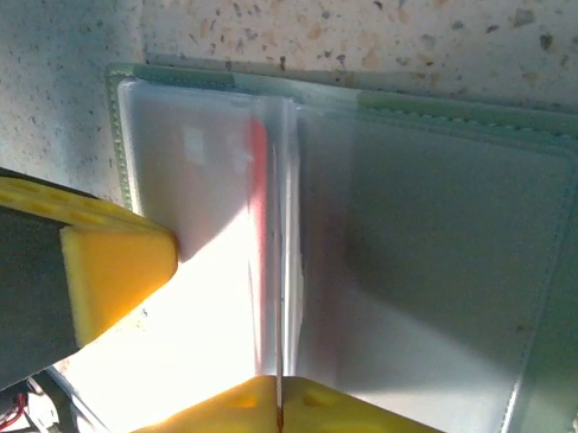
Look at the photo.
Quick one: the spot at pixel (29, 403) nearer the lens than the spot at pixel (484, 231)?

no

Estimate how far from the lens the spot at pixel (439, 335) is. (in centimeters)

10.3

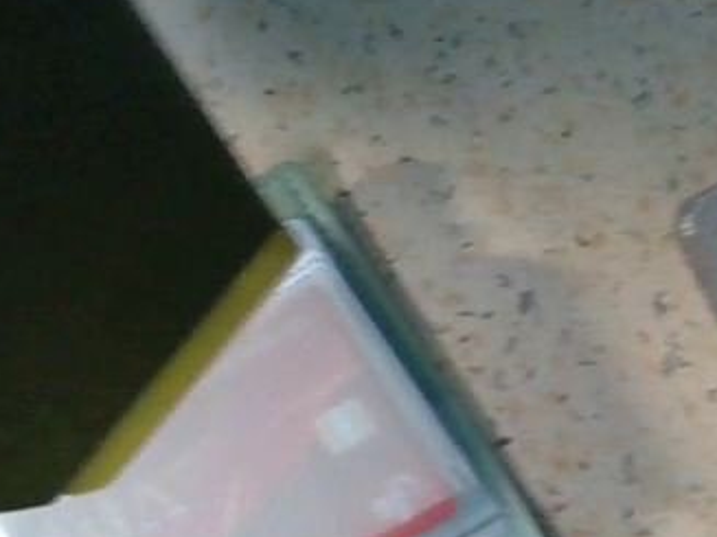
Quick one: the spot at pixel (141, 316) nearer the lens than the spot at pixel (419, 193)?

yes

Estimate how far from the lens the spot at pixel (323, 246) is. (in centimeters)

16.7

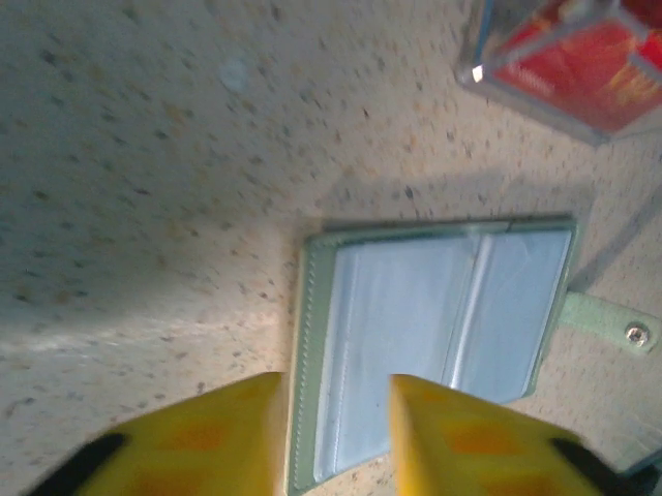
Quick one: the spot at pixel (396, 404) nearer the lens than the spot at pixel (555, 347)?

yes

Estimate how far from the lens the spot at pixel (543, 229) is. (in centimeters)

19.2

